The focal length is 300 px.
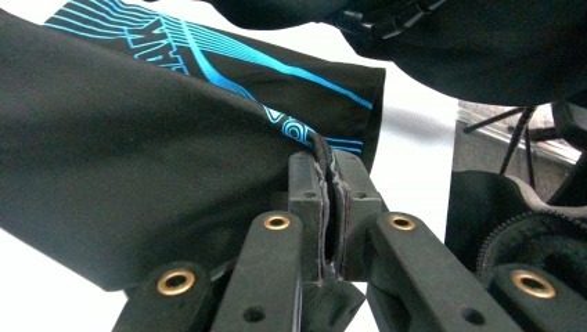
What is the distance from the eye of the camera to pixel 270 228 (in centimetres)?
7.1

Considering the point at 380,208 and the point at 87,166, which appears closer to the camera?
the point at 380,208

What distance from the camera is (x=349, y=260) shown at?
82mm

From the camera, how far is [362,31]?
17.5cm

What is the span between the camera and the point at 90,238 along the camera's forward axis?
0.168 metres

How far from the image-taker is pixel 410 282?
55 millimetres

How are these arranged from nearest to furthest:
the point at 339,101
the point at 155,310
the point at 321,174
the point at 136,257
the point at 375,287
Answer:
the point at 155,310
the point at 375,287
the point at 321,174
the point at 136,257
the point at 339,101

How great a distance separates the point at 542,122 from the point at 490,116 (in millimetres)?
212

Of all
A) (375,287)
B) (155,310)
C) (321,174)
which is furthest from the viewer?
(321,174)

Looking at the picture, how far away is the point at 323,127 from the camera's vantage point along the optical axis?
250 mm

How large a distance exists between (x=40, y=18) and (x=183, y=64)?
0.169 meters

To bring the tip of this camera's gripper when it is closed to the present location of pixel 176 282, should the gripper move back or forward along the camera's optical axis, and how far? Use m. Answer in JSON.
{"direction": "back", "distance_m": 0.054}

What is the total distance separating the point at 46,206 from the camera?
0.557 feet

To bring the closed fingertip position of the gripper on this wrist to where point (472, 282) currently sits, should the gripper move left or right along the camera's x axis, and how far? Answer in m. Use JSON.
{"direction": "right", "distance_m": 0.023}

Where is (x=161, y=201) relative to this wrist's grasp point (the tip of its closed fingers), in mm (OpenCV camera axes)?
(-85, 13, 58)

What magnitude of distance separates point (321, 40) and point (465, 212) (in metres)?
0.231

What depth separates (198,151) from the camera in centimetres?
17.1

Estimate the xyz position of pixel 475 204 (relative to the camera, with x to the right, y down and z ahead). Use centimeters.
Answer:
(17.5, 3.6, 28.7)

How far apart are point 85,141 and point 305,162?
0.470ft

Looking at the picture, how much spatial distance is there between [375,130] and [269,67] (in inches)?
4.66

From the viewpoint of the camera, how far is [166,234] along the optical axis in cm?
16.9

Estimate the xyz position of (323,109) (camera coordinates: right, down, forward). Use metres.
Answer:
(0.026, -0.049, 0.261)

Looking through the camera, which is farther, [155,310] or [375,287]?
[375,287]

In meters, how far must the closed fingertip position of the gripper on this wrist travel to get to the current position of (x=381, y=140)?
0.164

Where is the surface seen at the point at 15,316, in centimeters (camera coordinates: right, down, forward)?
(-15.0, 8.1, 16.2)

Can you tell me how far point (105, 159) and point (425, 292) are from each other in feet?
0.601

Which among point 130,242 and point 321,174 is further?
point 130,242
